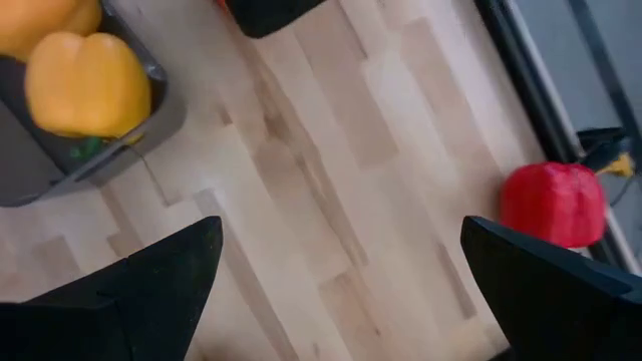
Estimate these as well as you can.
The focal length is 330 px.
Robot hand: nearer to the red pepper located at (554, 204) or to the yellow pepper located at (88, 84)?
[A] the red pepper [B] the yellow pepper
[B]
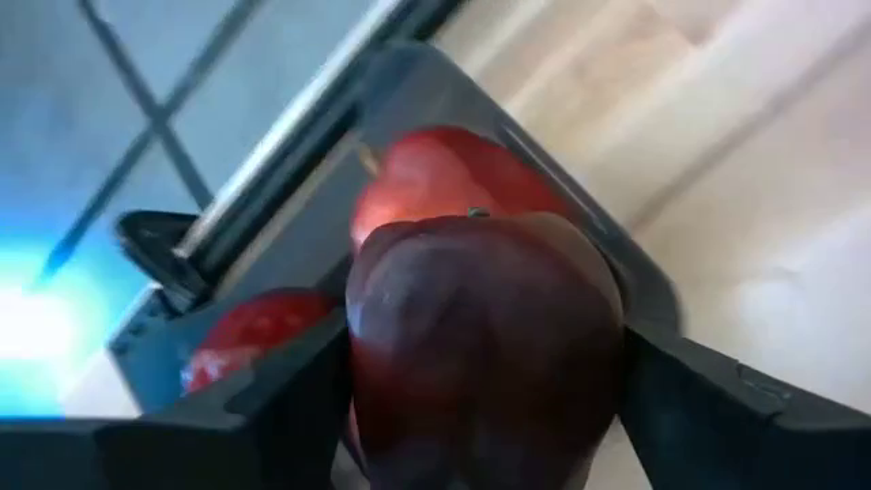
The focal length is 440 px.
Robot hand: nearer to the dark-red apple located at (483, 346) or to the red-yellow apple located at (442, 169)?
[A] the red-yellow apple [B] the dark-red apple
[B]
